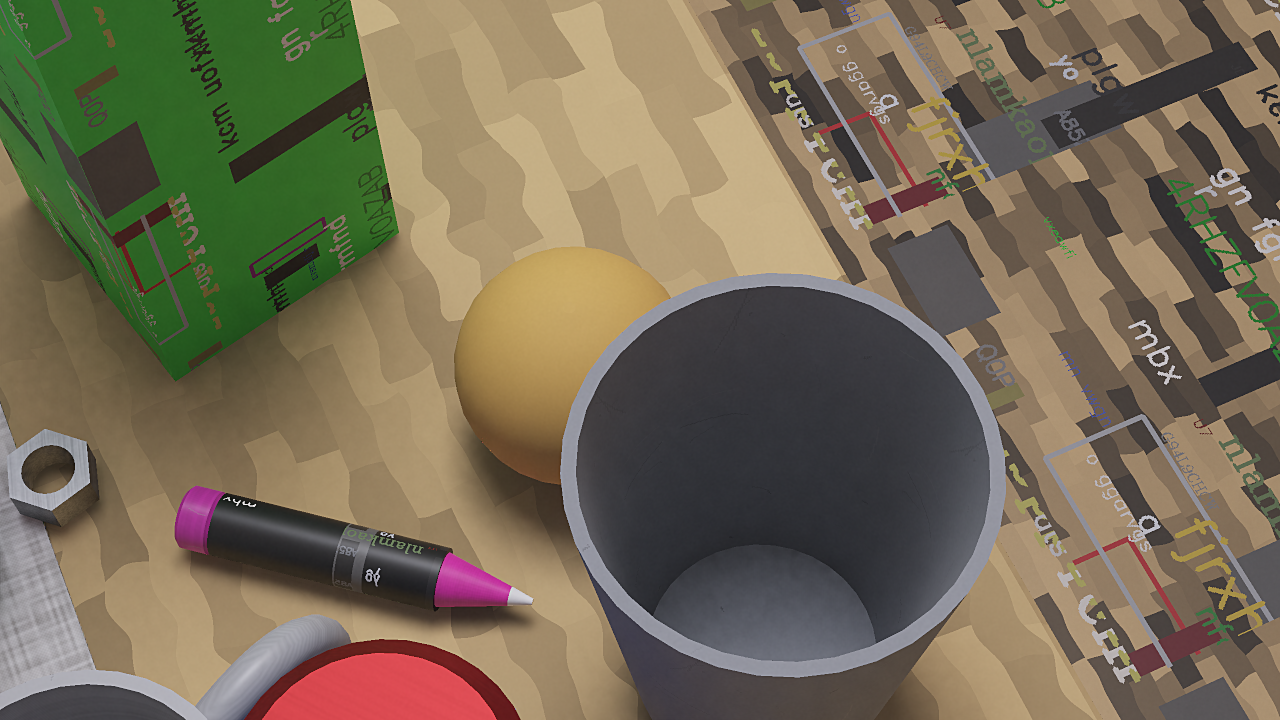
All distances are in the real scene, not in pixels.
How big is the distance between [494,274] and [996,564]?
0.148 m

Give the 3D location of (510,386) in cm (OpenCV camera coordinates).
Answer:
(-2.9, 0.6, 49.0)

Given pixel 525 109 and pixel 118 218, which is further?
pixel 525 109

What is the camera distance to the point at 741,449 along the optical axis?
19.02 inches

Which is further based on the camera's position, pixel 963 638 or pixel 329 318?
pixel 329 318

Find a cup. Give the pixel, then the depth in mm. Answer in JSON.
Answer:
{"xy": [780, 496], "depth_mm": 500}

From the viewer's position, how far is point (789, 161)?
1.477 m

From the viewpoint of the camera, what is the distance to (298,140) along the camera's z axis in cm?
50.3

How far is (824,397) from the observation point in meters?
0.463

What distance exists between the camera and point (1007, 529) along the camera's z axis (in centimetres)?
134.8

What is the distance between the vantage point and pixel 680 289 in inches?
21.91

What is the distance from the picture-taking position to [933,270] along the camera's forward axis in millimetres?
1435

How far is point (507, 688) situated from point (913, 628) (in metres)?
0.137

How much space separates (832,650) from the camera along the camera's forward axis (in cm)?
50.6

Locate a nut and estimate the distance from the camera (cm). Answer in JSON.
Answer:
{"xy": [43, 457], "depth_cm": 52.8}

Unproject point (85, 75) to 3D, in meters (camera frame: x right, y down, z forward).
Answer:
(-0.112, -0.057, 0.436)

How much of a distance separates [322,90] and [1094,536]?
3.074ft

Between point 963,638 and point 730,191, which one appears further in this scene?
point 730,191

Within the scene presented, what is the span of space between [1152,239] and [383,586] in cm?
103.0
